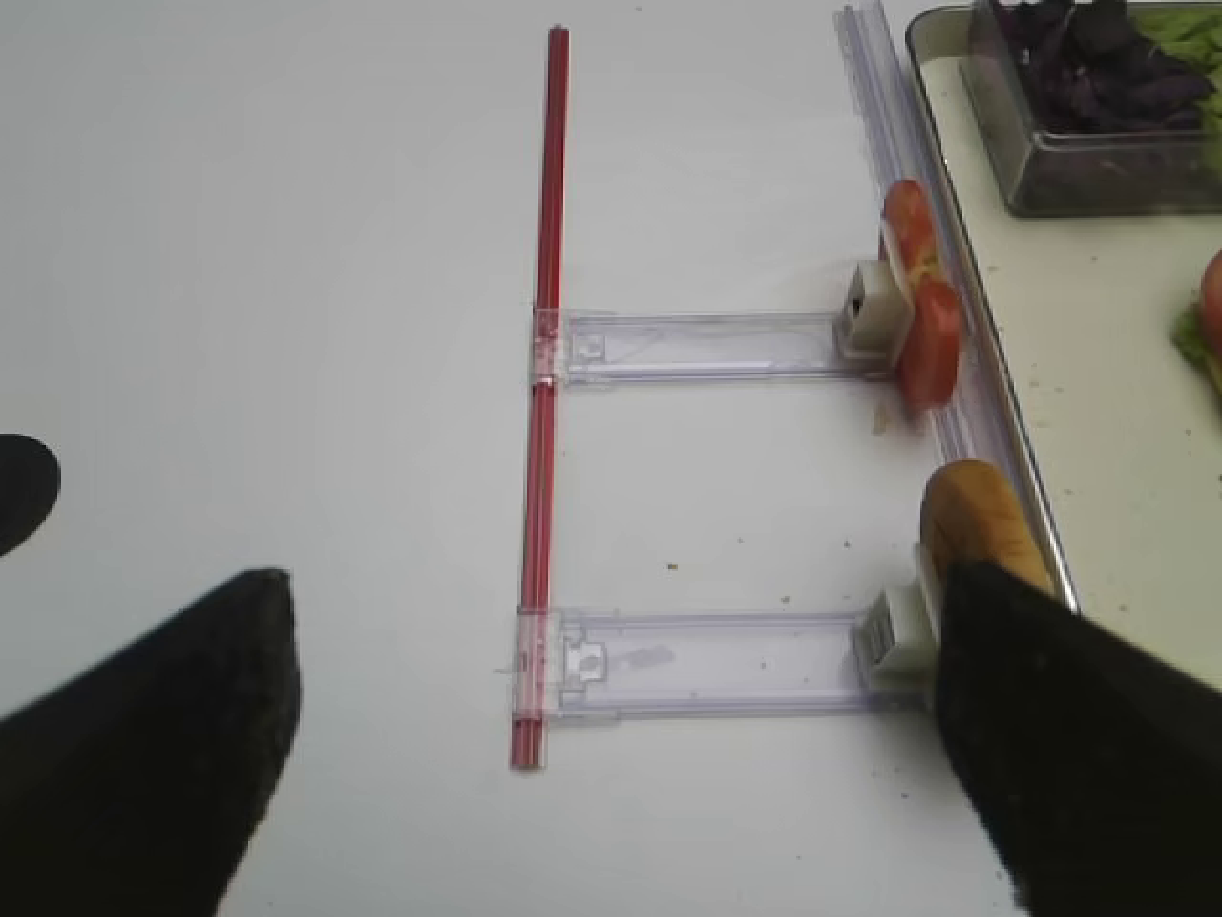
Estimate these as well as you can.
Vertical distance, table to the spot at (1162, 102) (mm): 20
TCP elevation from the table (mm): 207
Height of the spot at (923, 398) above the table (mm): 30
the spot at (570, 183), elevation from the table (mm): 0
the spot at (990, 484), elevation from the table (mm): 85
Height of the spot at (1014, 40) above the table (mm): 28
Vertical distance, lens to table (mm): 324
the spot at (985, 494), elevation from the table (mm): 87
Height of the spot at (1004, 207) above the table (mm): 0
